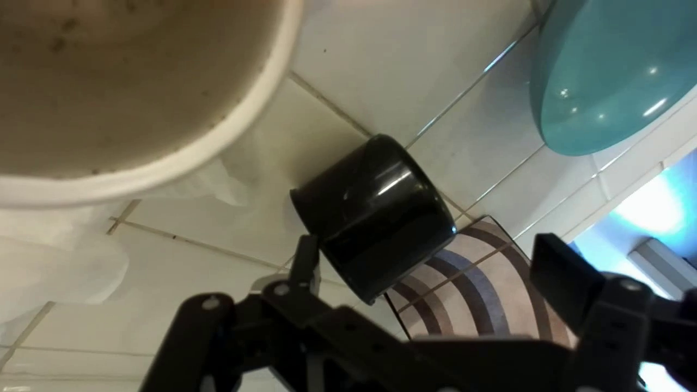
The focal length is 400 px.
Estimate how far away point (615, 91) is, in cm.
25.1
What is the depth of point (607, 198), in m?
0.433
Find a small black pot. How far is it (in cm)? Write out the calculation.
Pixel: (371, 207)
Endpoints: (336, 163), (414, 267)
Apparent size = √((414 − 336)² + (267 − 163)²) = 130 px
Actual size ≈ 6.5 cm
Depth = focal length × actual size / apparent size = 400 × 6.5 / 130 = 20.0 cm
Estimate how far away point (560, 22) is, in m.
0.183
